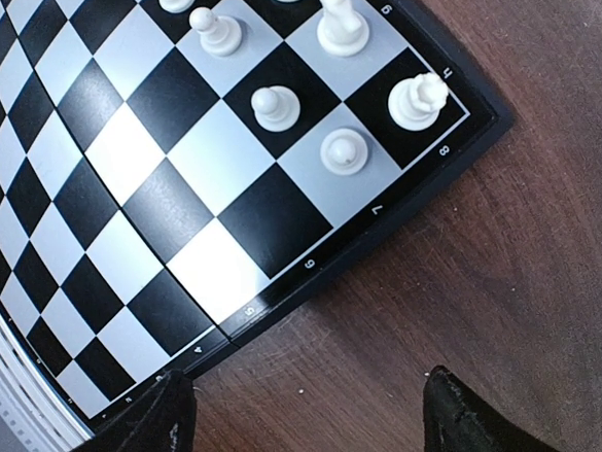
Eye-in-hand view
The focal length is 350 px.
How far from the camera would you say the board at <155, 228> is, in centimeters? Approximately 13.4 cm.
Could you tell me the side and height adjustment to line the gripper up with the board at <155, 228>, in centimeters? 6.1 cm left; 2.4 cm up.
